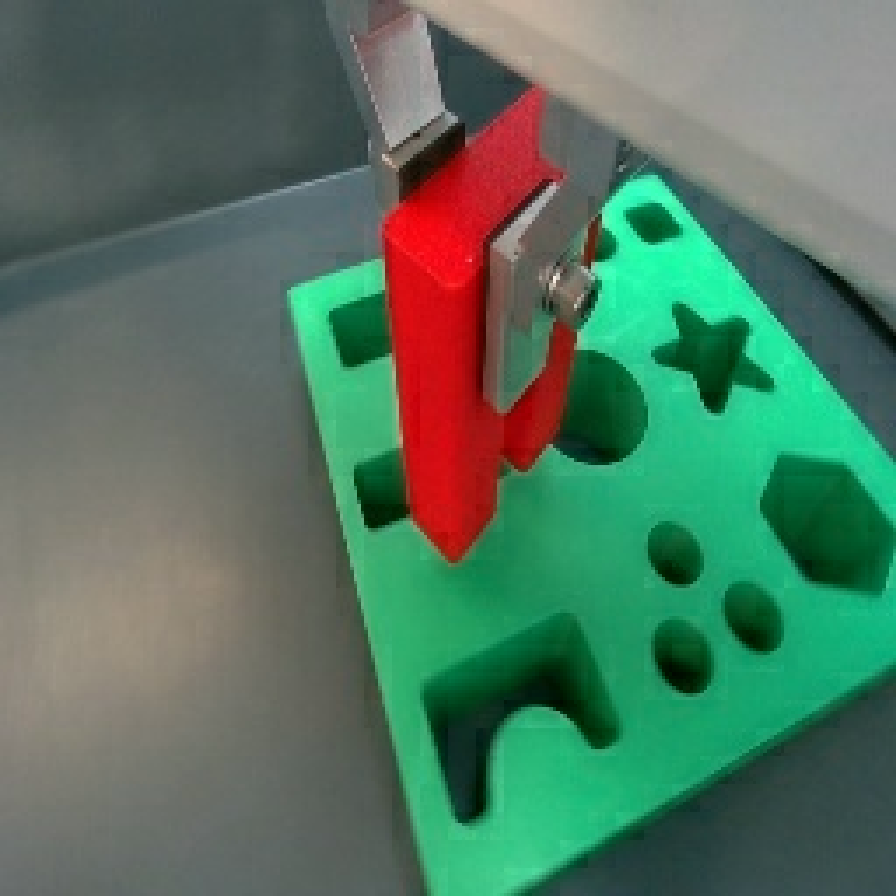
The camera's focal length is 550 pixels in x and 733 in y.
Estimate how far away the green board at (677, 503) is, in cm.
23.1
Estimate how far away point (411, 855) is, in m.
0.208
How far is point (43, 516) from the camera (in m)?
0.278
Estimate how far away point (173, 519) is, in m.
0.277
